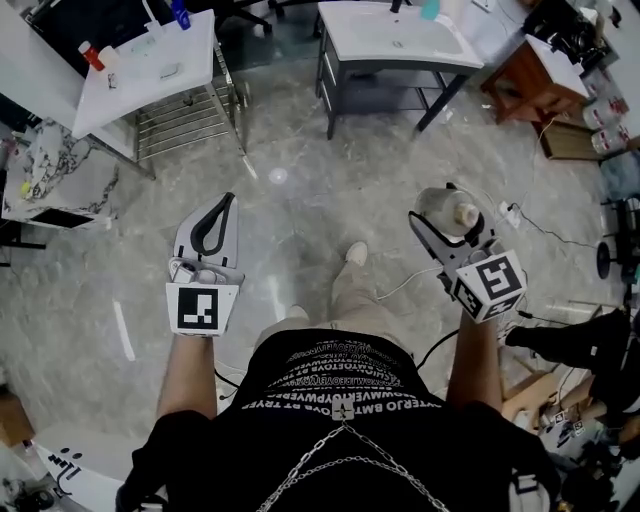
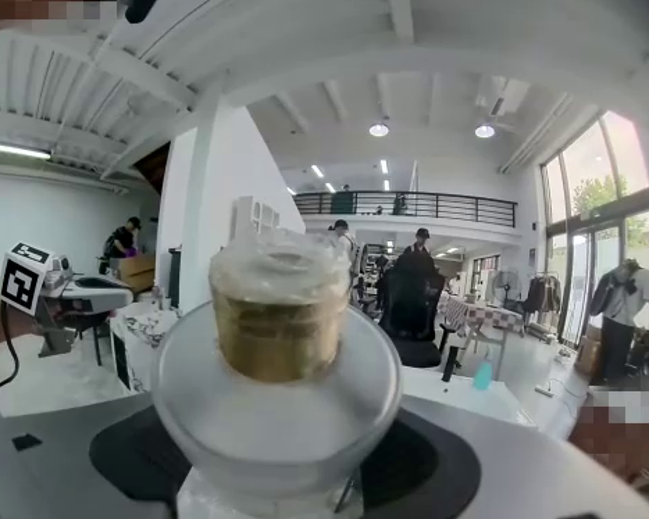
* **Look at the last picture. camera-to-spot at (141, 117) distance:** 1.7 metres
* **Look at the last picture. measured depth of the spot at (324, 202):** 7.6 metres
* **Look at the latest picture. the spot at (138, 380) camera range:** 1.0 metres
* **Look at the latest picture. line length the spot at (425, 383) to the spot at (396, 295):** 1.0 metres
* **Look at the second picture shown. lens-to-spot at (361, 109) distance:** 6.2 metres
